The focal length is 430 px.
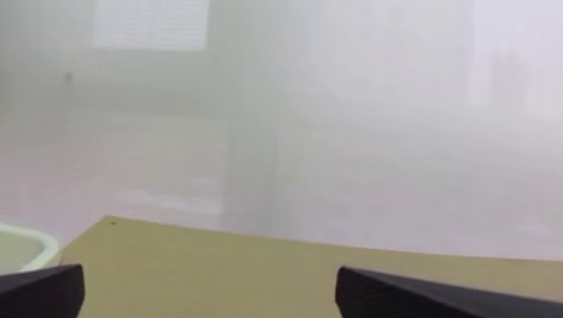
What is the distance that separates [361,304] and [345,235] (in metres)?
0.606

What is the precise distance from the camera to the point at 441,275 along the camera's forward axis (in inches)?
16.67

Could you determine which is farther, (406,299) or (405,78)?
(405,78)

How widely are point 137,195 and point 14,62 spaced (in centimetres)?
32.6

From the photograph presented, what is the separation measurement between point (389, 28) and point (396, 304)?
0.606 metres

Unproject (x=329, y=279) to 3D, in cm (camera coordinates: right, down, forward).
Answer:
(4.6, 11.1, 39.0)

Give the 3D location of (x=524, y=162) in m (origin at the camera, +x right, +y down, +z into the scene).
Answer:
(0.424, 0.004, 0.665)

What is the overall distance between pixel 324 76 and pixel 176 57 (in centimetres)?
22.6

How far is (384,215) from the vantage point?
684mm

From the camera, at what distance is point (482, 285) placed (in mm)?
400

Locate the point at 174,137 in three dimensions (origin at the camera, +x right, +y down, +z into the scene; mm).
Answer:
(-166, -34, 660)

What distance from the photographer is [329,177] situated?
67.3cm

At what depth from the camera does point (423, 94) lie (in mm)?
646

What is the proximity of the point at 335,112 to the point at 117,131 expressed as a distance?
1.134ft

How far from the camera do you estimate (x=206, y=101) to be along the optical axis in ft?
2.129

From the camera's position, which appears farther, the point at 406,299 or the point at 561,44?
the point at 561,44

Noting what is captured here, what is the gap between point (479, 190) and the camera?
0.675 metres

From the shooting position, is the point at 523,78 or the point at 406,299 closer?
the point at 406,299

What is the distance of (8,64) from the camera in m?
0.637

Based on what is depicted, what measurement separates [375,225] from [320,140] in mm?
167

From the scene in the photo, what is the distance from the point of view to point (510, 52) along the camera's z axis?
0.631 meters
